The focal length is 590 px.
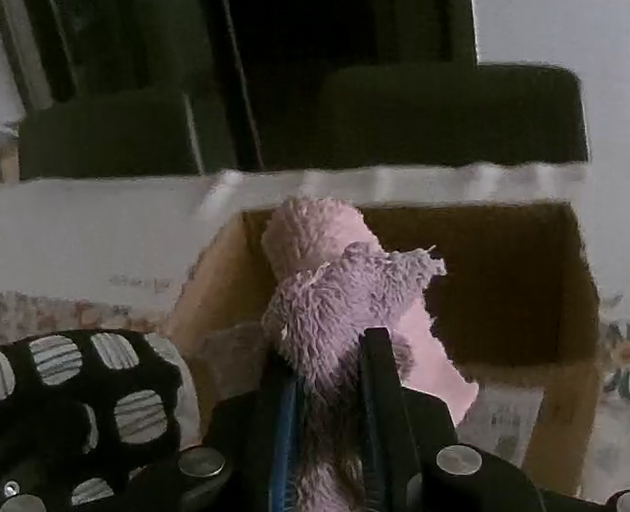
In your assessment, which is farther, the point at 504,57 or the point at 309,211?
the point at 504,57

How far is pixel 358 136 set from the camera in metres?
0.796

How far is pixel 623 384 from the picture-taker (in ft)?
1.334

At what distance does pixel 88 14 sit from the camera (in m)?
1.789

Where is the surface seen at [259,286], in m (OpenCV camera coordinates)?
(-0.042, 0.024, 0.453)

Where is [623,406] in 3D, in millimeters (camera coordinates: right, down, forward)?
(229, 118, 390)

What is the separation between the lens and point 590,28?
1301 millimetres

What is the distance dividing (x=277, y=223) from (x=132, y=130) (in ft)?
2.760

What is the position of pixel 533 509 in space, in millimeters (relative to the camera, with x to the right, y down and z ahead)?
(28, 34, 69)

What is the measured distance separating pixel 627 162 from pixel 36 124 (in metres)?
0.948

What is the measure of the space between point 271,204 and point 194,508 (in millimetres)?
680

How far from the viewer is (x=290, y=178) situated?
796 millimetres

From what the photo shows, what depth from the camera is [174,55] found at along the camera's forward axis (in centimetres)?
179.9

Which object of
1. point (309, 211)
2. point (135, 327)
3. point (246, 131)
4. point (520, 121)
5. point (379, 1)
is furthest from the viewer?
point (246, 131)

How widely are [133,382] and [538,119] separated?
65.8 centimetres

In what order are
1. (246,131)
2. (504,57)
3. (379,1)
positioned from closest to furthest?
1. (504,57)
2. (379,1)
3. (246,131)

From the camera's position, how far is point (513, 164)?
2.383 feet

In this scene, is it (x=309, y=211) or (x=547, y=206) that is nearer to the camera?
(x=309, y=211)

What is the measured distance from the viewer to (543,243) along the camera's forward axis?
0.370m

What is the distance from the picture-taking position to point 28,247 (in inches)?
30.16

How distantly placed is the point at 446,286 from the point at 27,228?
673 mm

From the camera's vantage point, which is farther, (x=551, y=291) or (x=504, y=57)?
(x=504, y=57)

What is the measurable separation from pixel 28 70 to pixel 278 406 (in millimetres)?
2156
